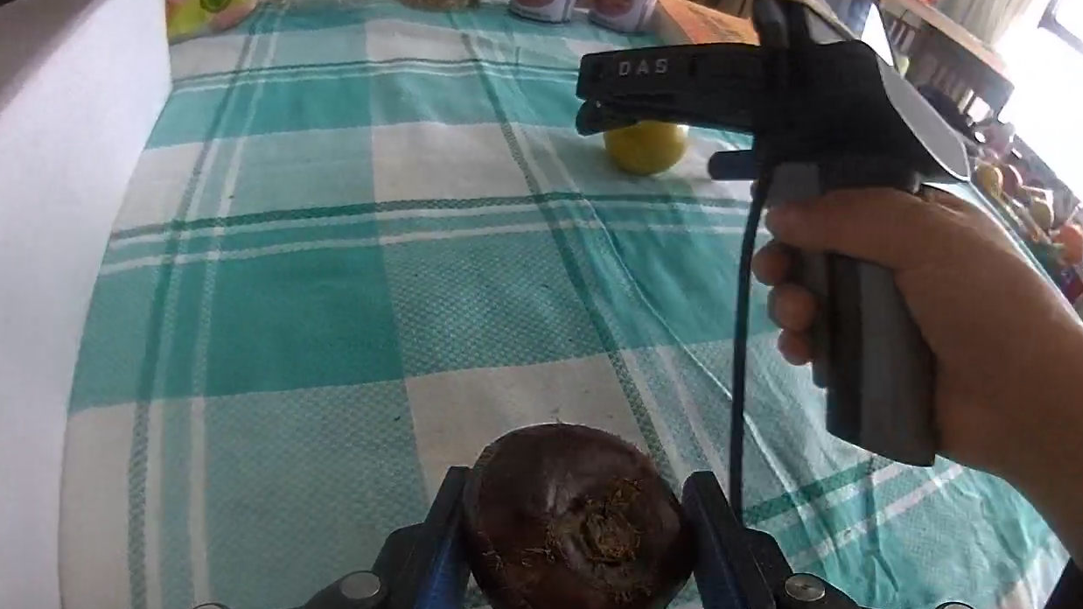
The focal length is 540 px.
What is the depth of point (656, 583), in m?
0.09
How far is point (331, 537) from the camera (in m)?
0.14
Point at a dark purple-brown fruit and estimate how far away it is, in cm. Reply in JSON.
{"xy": [577, 540], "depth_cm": 9.3}
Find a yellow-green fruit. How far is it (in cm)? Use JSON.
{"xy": [646, 150], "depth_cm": 28.4}
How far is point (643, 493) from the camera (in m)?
0.10
